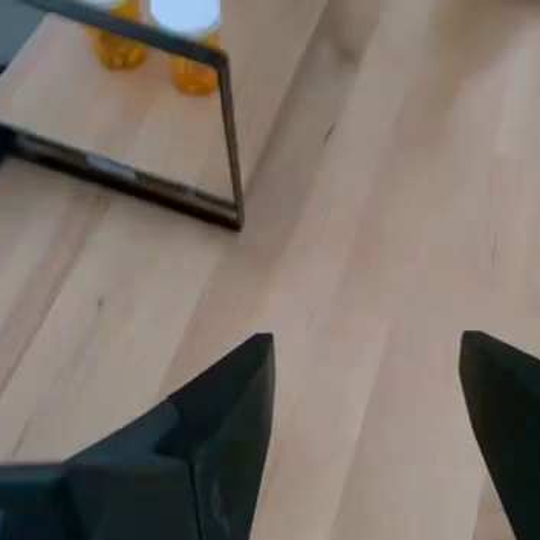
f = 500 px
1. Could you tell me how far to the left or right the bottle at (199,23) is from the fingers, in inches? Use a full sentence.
With respect to the gripper tips, the lateral displacement of the bottle at (199,23) is 3.8 inches left.
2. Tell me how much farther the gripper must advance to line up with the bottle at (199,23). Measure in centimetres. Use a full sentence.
The gripper's remaining advance to be level with the bottle at (199,23) is 26.1 centimetres.
